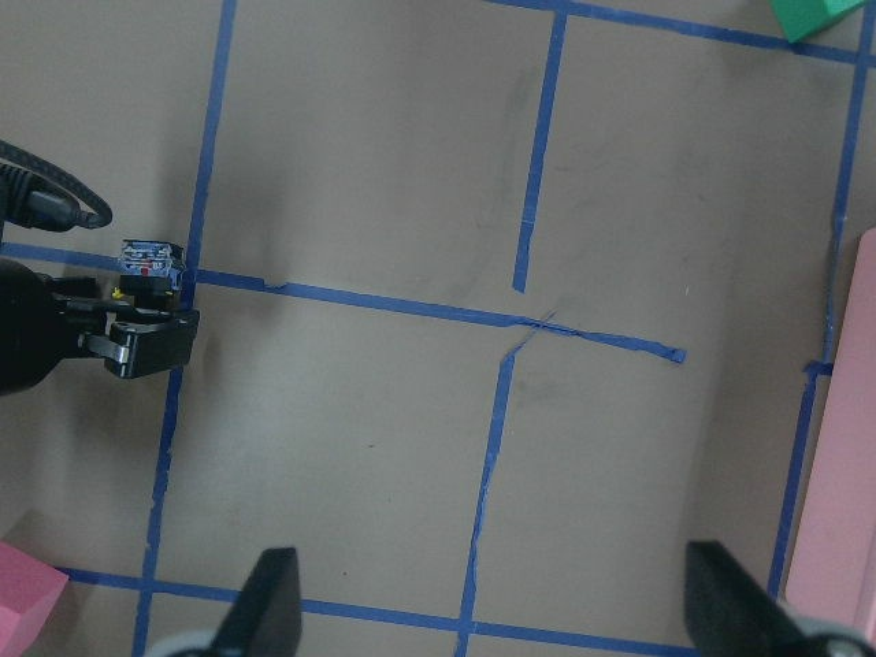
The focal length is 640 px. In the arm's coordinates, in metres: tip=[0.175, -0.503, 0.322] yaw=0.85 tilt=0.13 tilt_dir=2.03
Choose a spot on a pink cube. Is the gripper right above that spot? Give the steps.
Pink cube: pixel (32, 587)
Going straight down, the gripper lands at: (440, 414)
Gap right in the image ≈ -0.291 m
Gap up in the image ≈ -0.109 m
Image right, in the arm's axes = (cos(yaw), sin(yaw)) = (cos(0.85), sin(0.85)) = (0.660, 0.751)
Image up, in the arm's axes = (-sin(yaw), cos(yaw)) = (-0.751, 0.660)
Move = gap right × image right + gap up × image up = -0.291 × (0.660, 0.751) + (-0.109) × (-0.751, 0.660) = (-0.110, -0.290) m
Goal = tip + move = (0.175, -0.503) + (-0.110, -0.290) = (0.065, -0.793) m
Distance to move = √((-0.110)² + (-0.290)²) = 0.310 m
Lined up (within 0.02 m)? 0.310 ≥ 0.02, so no
